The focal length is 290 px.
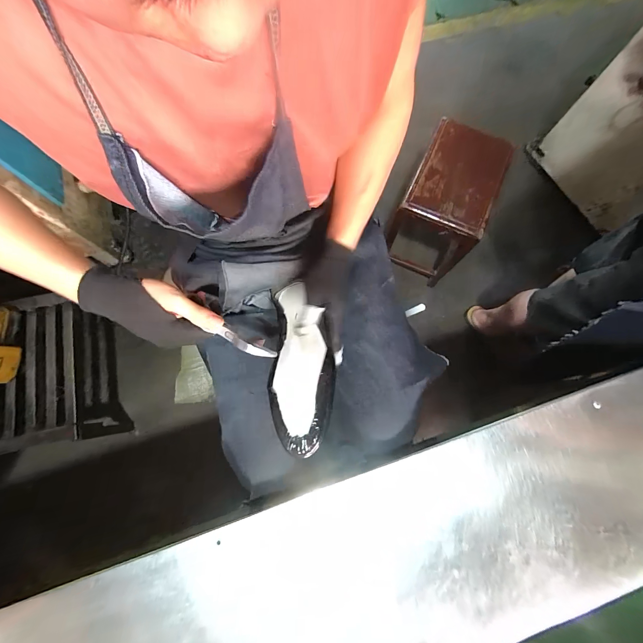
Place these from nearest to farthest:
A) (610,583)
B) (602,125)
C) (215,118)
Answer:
(215,118) < (610,583) < (602,125)

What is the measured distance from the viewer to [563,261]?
3.730ft

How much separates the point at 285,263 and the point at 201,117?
244 mm

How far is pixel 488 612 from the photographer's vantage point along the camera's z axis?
34.2 cm

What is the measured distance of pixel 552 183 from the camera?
1215 millimetres

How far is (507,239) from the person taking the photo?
1.32 metres

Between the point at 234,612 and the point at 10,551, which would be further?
the point at 10,551

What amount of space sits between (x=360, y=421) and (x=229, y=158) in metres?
0.35

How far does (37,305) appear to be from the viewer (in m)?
0.91

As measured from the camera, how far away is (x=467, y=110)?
1649mm

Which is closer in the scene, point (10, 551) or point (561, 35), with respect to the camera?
point (10, 551)

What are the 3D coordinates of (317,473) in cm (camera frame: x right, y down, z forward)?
(-0.5, 20.9, 40.2)

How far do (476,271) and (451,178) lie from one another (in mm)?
470

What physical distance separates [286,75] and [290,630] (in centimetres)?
57.7

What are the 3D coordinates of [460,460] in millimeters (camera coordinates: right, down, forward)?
(183, 183, 385)

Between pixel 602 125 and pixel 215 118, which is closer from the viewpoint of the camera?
pixel 215 118

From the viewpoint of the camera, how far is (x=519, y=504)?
368 mm

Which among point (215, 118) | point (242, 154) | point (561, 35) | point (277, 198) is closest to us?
point (215, 118)

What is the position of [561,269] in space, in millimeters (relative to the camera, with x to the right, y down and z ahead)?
(926, -202, 1129)

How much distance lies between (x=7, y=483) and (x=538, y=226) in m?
2.09

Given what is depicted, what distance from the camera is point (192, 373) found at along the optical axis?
603 millimetres

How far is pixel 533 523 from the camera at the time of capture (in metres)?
0.36

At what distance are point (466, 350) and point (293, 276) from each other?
0.85 meters
